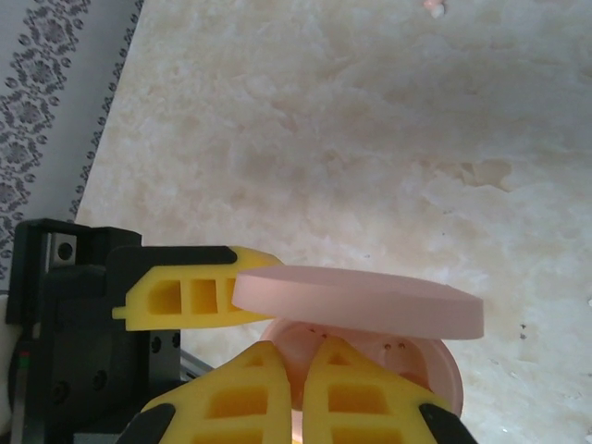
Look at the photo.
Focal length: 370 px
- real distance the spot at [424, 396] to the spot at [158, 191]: 0.469 meters
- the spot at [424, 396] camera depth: 0.065 meters
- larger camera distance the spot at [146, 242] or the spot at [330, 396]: the spot at [146, 242]
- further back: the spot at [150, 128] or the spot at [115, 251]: the spot at [150, 128]
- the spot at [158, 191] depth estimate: 0.480 meters
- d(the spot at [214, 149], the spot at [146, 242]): 0.153 meters
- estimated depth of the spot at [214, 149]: 0.448 meters
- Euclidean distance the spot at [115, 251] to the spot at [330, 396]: 0.080 meters
